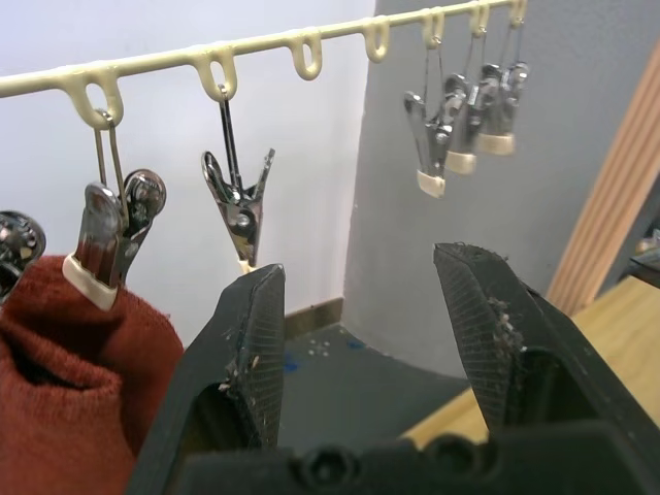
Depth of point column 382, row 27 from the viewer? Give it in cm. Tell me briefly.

Measured from the camera, point column 382, row 27 is 19.6 cm away.

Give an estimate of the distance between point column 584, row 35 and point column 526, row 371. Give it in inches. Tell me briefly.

distance from point column 584, row 35 to point column 526, row 371 is roughly 28.9 in

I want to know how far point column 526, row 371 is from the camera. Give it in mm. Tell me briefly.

Point column 526, row 371 lies at roughly 65 mm from the camera.

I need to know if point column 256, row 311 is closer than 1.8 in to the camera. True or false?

False.

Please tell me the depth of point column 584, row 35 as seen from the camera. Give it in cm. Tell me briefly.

From the lens, point column 584, row 35 is about 61.2 cm away.

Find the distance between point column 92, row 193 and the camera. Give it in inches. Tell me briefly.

The z-distance from the camera to point column 92, row 193 is 5.7 in.

